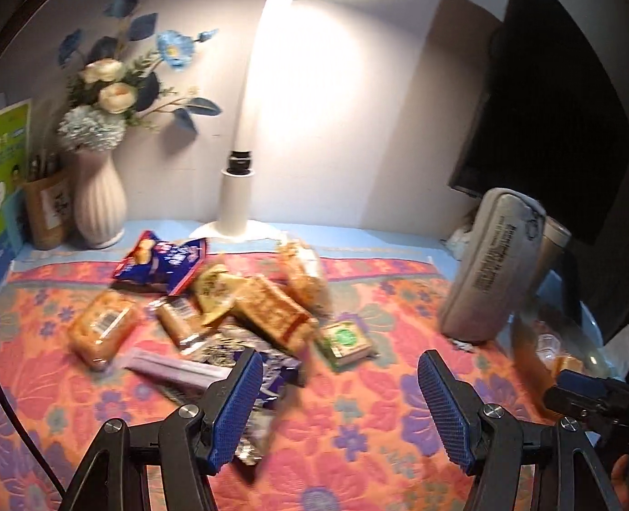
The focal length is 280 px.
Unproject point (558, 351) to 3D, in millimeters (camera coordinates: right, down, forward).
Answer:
(358, 133, 276)

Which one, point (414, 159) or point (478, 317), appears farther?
point (414, 159)

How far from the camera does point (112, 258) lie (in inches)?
12.43

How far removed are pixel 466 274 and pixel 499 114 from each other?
0.304 meters

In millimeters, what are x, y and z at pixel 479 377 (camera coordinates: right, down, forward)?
(208, 151, 285)

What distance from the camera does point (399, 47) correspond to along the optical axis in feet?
1.220

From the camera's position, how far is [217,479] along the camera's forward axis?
0.505 ft

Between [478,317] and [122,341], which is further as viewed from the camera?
[478,317]

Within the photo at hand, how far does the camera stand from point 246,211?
417 mm

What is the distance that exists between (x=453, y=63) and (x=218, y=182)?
489 mm

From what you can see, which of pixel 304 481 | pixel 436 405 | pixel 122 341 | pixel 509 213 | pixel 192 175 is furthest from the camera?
pixel 192 175

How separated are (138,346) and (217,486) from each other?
159 millimetres

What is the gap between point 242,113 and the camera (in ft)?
1.096

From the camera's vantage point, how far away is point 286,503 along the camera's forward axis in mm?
148

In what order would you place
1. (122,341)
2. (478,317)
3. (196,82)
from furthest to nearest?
(196,82) → (478,317) → (122,341)

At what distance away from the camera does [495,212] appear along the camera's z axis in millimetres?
279

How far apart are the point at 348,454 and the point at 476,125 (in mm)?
497

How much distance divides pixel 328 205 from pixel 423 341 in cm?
31.2

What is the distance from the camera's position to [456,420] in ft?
0.215

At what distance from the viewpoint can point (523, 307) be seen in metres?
0.370

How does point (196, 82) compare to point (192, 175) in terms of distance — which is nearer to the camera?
point (196, 82)

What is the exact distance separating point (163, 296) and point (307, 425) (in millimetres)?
210

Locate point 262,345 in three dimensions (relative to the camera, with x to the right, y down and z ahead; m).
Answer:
(-0.045, 0.075, 0.227)
